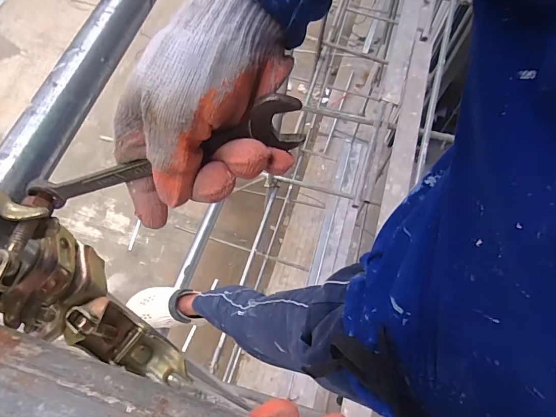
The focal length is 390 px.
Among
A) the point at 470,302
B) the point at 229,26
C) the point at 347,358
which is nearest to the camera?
the point at 229,26

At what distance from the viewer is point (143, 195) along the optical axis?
0.24m

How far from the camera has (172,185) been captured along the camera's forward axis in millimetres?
205

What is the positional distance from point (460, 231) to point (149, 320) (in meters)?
0.95

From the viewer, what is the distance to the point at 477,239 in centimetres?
27.5

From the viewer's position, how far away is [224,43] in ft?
0.56

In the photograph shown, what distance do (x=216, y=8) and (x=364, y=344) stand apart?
377mm

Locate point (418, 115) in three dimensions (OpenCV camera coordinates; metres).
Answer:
(0.854, -0.566, 2.430)

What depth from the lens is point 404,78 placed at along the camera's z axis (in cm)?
255.3

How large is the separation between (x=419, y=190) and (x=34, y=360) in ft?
1.10

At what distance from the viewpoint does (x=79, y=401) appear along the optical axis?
18.1cm

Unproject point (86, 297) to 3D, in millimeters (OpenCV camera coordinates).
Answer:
(-162, 76, 325)

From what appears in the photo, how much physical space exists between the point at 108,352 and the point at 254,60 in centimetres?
29.2

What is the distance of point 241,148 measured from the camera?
0.622 feet

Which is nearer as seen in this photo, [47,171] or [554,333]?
[554,333]

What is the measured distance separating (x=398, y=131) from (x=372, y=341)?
2140mm

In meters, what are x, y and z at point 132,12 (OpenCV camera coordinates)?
(-0.156, -0.210, 0.415)

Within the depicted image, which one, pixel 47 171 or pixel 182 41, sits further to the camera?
pixel 47 171

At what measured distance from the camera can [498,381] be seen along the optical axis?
26.8 cm

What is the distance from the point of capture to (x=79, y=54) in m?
0.37

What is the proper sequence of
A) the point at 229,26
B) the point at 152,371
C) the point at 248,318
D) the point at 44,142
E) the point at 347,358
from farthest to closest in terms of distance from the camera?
the point at 248,318
the point at 347,358
the point at 152,371
the point at 44,142
the point at 229,26

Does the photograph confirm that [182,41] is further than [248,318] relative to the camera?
No

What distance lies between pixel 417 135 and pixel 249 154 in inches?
94.61
